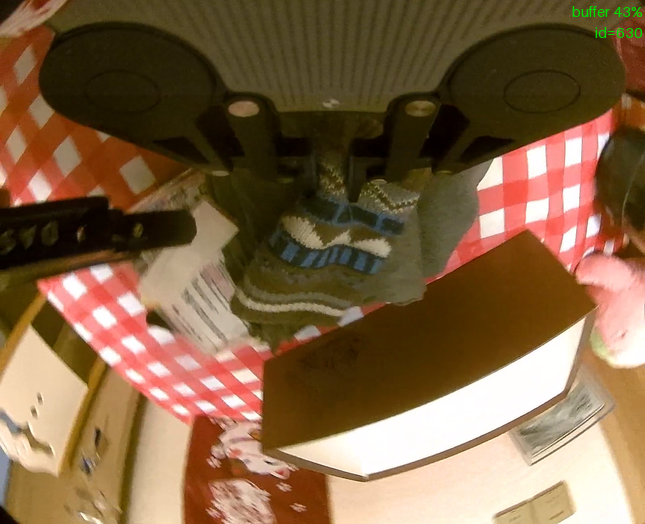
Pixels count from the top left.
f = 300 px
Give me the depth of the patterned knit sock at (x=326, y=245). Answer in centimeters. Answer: about 16.3cm
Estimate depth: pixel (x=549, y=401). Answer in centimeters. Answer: about 31.7cm
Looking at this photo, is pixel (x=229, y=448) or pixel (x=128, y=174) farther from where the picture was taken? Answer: pixel (x=229, y=448)
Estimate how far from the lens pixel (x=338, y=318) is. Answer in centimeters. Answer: about 21.3cm
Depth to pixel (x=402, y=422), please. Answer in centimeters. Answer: about 42.8cm
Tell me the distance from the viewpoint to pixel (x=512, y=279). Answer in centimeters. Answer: about 23.2cm
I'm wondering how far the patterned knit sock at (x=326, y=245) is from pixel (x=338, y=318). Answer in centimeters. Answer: about 7.0cm
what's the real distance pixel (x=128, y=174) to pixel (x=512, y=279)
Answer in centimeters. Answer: about 32.6cm
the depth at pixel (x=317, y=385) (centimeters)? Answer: about 27.5cm
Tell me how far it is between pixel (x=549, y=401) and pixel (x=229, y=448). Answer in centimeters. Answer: about 48.9cm
